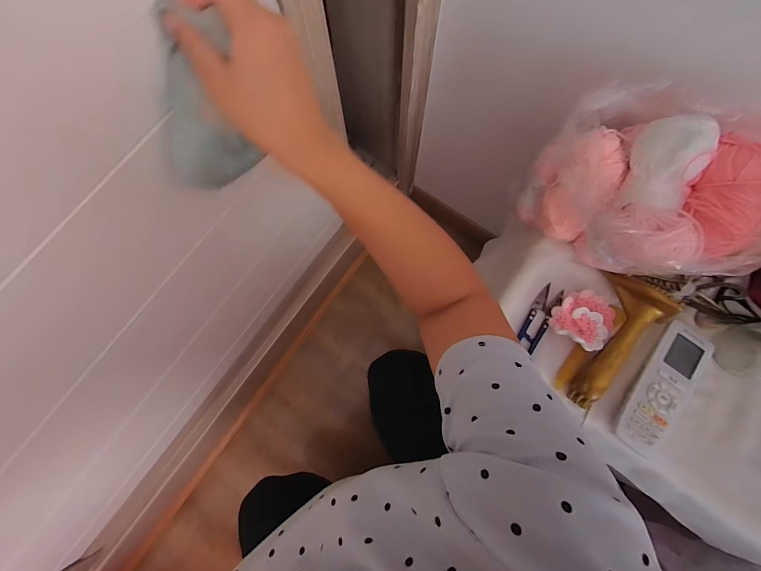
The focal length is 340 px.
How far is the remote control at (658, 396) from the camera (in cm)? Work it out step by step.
Edge pixels: (695, 334), (628, 445)
Physical span across the line of sight ≈ 14.3 cm
Span in pixels = √((695 − 628)² + (445 − 334)²) = 130 px
Distance = focal length × physical span / span in pixels = 340 × 14.3 / 130 = 37.4 cm
